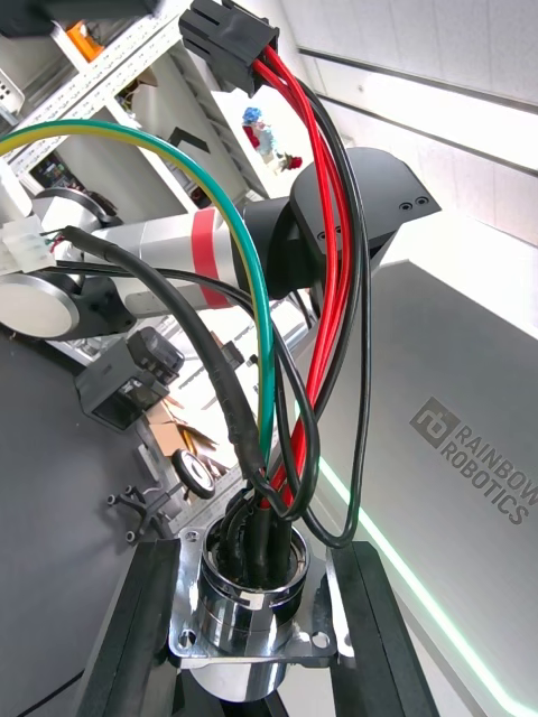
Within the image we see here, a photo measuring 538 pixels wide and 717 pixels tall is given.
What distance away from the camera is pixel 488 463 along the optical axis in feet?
0.56

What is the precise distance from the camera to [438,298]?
0.21m

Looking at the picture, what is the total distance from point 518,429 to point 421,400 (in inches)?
1.61

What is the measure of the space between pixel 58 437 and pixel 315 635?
2.43 metres

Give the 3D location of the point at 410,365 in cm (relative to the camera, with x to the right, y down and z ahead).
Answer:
(6.8, 0.4, 20.5)

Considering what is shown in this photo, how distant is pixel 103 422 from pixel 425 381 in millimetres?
2664

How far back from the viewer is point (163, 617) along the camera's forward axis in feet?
0.28

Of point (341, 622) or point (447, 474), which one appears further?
point (447, 474)

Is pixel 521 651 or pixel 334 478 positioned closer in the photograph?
pixel 521 651

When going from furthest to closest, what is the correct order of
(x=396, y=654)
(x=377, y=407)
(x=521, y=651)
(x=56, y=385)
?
1. (x=56, y=385)
2. (x=377, y=407)
3. (x=521, y=651)
4. (x=396, y=654)

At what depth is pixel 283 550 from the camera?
3.91 inches

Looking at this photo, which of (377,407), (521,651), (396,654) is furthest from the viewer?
(377,407)

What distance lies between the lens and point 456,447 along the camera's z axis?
0.18 metres

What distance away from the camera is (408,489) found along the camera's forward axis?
0.19 meters

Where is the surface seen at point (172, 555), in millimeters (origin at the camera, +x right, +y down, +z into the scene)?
(-22, 46, 102)

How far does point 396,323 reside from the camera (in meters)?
0.22

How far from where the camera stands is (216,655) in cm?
8.5

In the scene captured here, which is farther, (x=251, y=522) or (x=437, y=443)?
(x=437, y=443)

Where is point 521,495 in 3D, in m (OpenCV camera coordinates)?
(0.095, 0.051, 0.161)

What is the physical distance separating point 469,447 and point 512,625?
0.207ft

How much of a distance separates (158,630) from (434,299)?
0.18 meters

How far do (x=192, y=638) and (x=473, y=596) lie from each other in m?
0.12

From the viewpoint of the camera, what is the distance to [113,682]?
72 millimetres
